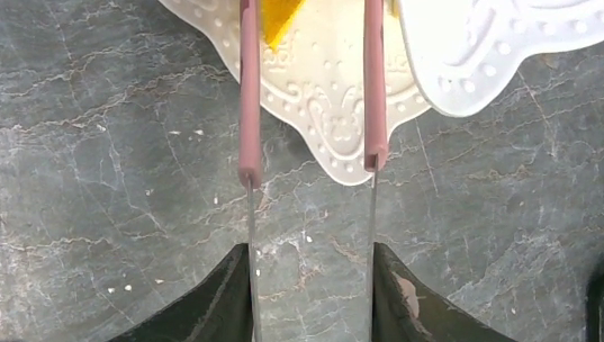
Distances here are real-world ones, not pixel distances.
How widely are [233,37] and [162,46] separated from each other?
0.03m

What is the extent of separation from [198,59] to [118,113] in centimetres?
4.1

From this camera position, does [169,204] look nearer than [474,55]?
No

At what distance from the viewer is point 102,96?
205 millimetres

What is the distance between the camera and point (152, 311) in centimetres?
22.6

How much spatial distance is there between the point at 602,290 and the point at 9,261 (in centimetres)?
36.1

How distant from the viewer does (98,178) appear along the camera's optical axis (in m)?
0.21

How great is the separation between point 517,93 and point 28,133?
0.26 meters

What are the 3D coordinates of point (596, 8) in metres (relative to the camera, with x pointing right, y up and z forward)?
(0.068, 0.038, 0.111)

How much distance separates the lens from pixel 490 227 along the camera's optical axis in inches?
11.74

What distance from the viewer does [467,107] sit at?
3.94 inches

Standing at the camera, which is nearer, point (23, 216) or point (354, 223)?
point (23, 216)

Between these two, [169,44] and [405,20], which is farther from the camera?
[169,44]

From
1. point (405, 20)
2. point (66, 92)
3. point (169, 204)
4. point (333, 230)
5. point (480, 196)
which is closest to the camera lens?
point (405, 20)

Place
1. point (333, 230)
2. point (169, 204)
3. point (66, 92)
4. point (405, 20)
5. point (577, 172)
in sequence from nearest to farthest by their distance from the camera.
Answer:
1. point (405, 20)
2. point (66, 92)
3. point (169, 204)
4. point (333, 230)
5. point (577, 172)

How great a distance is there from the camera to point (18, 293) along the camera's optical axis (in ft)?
0.67

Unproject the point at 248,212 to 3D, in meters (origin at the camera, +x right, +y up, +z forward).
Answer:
(-0.026, -0.020, 0.234)

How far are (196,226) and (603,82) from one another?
276mm

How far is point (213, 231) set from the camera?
23.2cm

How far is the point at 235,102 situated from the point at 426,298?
0.15 metres

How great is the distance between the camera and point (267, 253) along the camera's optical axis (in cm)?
24.4

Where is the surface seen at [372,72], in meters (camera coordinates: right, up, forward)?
(0.021, 0.030, 0.148)

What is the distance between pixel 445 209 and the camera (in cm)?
28.2
